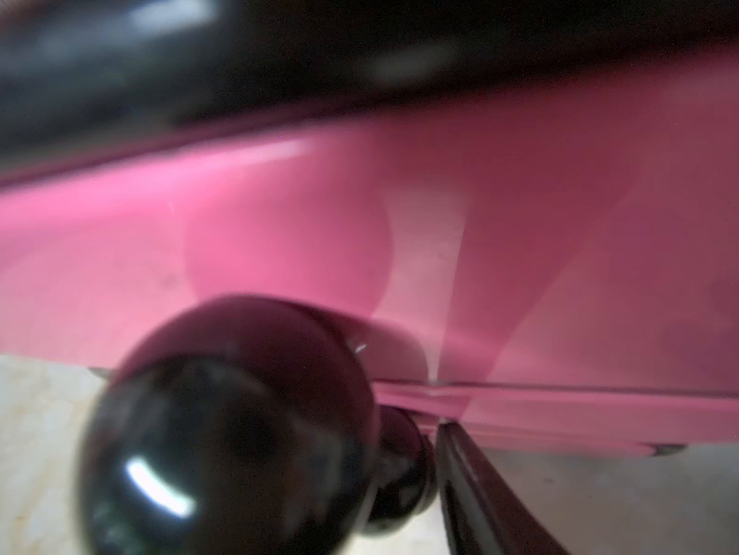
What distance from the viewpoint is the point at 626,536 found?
0.437 feet

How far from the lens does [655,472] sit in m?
0.140

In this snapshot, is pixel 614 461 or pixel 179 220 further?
pixel 614 461

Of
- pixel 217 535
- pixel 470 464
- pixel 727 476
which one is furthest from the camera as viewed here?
pixel 727 476

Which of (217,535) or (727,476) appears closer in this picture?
(217,535)

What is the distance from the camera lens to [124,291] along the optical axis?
0.050 meters

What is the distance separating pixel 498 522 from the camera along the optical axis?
61mm

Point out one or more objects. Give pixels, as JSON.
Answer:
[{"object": "round black knob", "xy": [228, 431]}]

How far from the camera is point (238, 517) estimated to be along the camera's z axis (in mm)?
35

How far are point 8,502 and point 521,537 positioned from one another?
1.120 feet

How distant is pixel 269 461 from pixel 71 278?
0.042 m

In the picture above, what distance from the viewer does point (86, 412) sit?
23.6 cm

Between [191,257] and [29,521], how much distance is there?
30.2 cm

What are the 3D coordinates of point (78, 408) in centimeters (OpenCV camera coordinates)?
(-23.0, 9.6, 23.9)

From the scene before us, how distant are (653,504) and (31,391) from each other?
1.416 feet

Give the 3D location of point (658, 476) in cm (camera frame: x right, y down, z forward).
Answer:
(12.5, 8.1, 13.9)

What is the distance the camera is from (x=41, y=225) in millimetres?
41

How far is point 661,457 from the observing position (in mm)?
142
